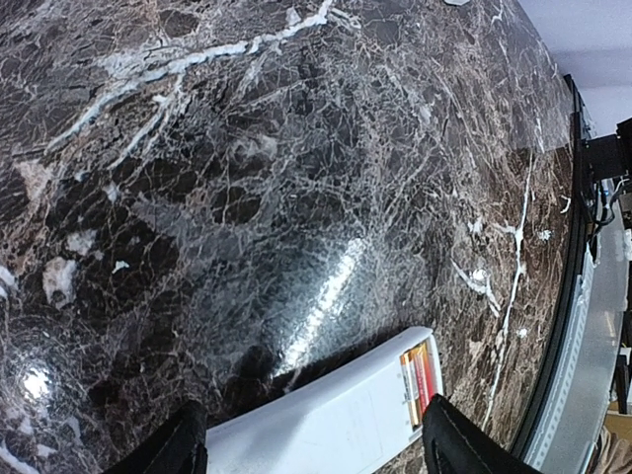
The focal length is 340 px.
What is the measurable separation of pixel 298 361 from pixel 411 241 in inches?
3.30

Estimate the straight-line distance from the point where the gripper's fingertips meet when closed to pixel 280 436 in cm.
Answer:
2.4

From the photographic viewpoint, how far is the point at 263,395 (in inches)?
4.81

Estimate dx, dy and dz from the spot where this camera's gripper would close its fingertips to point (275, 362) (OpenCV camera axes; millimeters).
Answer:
(-15, -5, 34)

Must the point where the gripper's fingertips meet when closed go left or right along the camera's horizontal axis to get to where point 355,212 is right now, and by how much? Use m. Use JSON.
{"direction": "right", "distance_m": 0.019}

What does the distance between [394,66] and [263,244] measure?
5.28 inches

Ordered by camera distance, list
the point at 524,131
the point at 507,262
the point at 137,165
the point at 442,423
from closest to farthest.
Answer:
1. the point at 442,423
2. the point at 137,165
3. the point at 507,262
4. the point at 524,131

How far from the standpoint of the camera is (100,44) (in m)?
0.100

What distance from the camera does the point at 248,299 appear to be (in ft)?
0.406

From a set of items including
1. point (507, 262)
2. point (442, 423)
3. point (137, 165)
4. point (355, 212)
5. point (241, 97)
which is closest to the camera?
point (442, 423)

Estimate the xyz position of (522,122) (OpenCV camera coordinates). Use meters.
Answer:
(0.208, -0.111, 0.270)

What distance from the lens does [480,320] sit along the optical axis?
0.198 meters

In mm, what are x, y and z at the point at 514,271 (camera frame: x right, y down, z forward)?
(160, 25, 228)

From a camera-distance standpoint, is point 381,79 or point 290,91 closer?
point 290,91

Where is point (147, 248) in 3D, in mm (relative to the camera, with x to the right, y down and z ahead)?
(-55, 3, 107)

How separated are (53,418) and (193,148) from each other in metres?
0.111

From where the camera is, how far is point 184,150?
0.381 feet

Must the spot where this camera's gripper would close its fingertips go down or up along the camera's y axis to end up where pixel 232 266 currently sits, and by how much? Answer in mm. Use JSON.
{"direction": "up", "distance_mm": 44}

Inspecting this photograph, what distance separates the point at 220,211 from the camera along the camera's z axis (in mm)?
121

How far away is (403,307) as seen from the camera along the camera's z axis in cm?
16.3

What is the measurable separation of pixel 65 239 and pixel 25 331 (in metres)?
0.035

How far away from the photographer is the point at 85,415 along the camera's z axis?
8.8cm

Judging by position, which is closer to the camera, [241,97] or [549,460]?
[241,97]

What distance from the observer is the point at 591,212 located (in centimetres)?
36.1

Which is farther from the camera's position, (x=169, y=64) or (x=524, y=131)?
(x=524, y=131)

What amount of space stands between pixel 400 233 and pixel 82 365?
0.150 meters

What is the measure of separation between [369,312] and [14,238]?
0.147 meters
